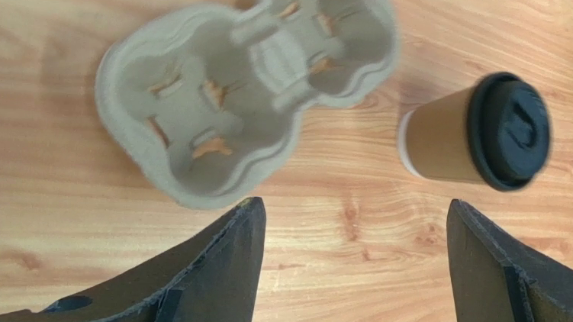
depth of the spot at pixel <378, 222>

15.6 inches.

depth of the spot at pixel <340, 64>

14.6 inches.

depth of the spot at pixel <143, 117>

12.0 inches.

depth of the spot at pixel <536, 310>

2.9 inches.

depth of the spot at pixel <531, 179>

13.9 inches.

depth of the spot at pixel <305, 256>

14.2 inches.

